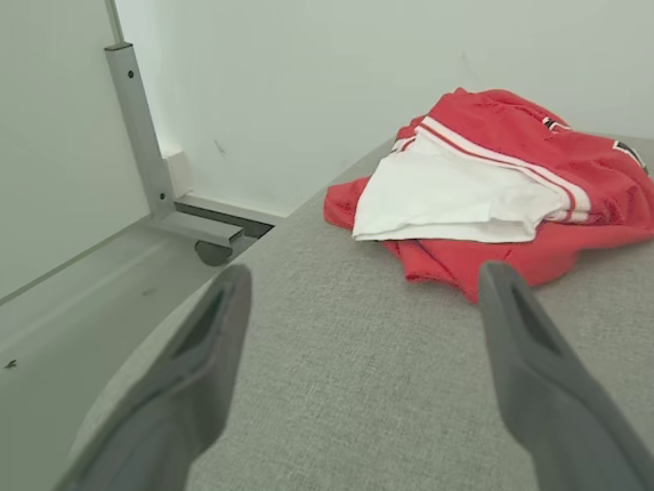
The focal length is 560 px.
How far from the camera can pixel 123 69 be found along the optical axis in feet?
3.09

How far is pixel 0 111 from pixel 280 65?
41.1 centimetres

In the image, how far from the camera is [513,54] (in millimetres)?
707

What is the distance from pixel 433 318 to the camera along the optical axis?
31.0 cm

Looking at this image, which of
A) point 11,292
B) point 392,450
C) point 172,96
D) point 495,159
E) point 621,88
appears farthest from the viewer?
point 172,96

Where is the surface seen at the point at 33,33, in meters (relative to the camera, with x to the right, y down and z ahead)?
(-0.428, -0.310, 0.834)

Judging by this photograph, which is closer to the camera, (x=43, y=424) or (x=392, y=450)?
(x=392, y=450)

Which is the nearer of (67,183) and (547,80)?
(547,80)

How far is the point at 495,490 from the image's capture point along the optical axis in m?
0.22

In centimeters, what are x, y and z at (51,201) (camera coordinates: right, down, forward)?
(-43.7, -7.0, 90.6)

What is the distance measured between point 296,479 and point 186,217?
86.2cm

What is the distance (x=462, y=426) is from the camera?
25.0 cm

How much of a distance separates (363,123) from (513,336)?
795 mm

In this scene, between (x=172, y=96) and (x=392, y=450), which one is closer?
(x=392, y=450)

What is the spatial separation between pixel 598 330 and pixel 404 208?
0.14 m

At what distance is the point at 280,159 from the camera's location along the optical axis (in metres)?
0.97

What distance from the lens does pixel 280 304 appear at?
34.7cm

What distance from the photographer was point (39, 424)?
30.95 inches

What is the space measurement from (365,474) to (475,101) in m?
0.31

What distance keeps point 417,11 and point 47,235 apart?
66.3 centimetres

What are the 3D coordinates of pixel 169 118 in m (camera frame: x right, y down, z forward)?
(-0.295, -0.240, 1.069)

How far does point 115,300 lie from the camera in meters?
1.04

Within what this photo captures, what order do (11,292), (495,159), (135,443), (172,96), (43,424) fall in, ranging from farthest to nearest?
(172,96), (11,292), (43,424), (495,159), (135,443)
